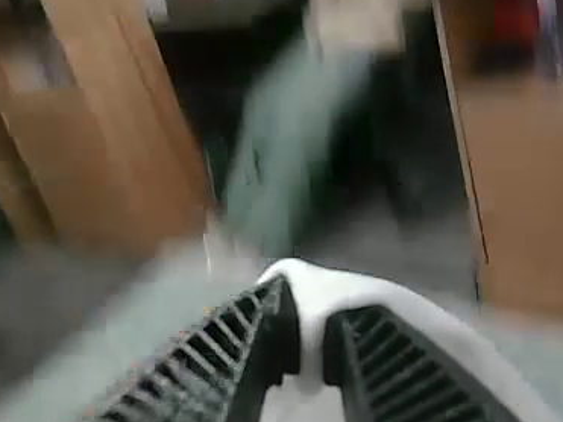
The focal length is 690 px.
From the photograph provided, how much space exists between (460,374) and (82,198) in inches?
93.48

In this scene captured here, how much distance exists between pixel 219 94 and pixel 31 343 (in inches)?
39.72

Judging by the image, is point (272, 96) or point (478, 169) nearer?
point (478, 169)

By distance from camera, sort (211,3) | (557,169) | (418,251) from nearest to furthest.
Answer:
(557,169) → (418,251) → (211,3)

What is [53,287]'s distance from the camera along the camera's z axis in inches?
90.91

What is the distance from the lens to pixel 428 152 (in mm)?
2233

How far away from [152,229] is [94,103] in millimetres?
453

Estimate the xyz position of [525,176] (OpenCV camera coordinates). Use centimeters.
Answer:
(47.7, -6.6, 131.2)

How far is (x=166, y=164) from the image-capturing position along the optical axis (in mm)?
2250

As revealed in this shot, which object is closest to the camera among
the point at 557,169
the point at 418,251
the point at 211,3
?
the point at 557,169

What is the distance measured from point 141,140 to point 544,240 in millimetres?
1285

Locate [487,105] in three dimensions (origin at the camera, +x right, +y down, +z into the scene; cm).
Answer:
(38.8, -19.8, 126.4)

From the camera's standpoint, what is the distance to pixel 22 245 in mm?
2625

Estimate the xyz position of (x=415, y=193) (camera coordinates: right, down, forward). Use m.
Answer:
(0.417, -0.054, 2.125)

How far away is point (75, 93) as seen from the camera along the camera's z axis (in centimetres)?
202.8

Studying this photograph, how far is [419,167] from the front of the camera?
2.222m

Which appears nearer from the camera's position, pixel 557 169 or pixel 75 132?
pixel 557 169

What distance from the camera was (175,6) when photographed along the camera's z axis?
91.32 inches

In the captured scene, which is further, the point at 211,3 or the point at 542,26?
the point at 211,3

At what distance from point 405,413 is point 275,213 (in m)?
1.908

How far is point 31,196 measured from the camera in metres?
2.598

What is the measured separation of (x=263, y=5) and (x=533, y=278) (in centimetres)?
121.1

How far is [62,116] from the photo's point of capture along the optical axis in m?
2.142
